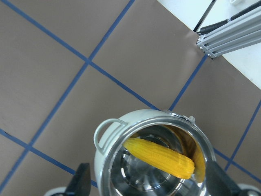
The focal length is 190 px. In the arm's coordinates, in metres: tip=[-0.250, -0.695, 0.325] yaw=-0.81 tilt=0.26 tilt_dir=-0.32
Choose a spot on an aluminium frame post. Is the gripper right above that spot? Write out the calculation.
Aluminium frame post: at (228, 37)
Spot straight below the gripper: (113, 130)
Gap right in the picture: about 0.261 m
Gap up in the picture: about 0.199 m
Picture right, in the arm's axes = (cos(yaw), sin(yaw)) = (cos(-0.81), sin(-0.81)) = (0.689, -0.724)
Picture up, in the arm's axes = (-sin(yaw), cos(yaw)) = (0.724, 0.689)
Move = gap right * picture right + gap up * picture up = 0.261 * (0.689, -0.724) + 0.199 * (0.724, 0.689) = (0.324, -0.052) m
New position = tip + move = (-0.250, -0.695) + (0.324, -0.052) = (0.074, -0.747) m
Distance to move = sqrt(0.324^2 + (-0.052)^2) = 0.328 m
Lined up (within 0.02 m)? 0.328 >= 0.02, so no
